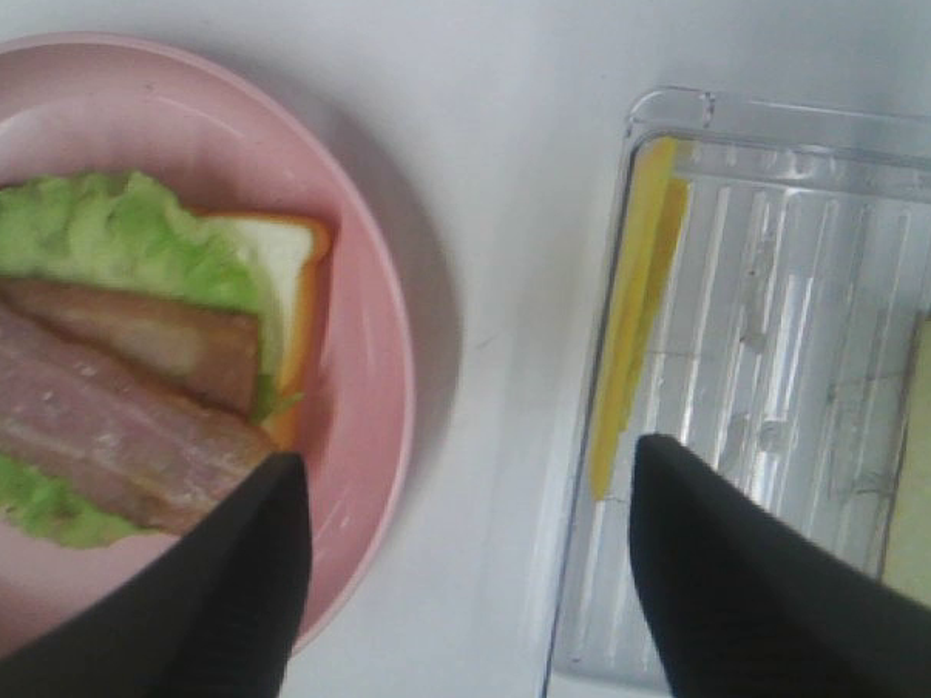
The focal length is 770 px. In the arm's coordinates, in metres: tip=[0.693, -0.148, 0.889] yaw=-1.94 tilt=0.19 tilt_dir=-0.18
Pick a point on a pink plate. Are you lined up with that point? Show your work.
Pink plate: pixel (56, 102)
Where the gripper would land: (474, 337)
Gap right in the image ≈ -0.141 m
Gap up in the image ≈ 0.075 m
Image right, in the arm's axes = (cos(yaw), sin(yaw)) = (cos(-1.94), sin(-1.94)) = (-0.361, -0.933)
Image up, in the arm's axes = (-sin(yaw), cos(yaw)) = (0.933, -0.361)
Move = gap right × image right + gap up × image up = -0.141 × (-0.361, -0.933) + 0.075 × (0.933, -0.361) = (0.121, 0.104) m
New position = tip + move = (0.693, -0.148) + (0.121, 0.104) = (0.814, -0.044) m
Distance to move = √(0.121² + 0.104²) = 0.160 m
Lined up (within 0.02 m)? 0.160 ≥ 0.02, so no
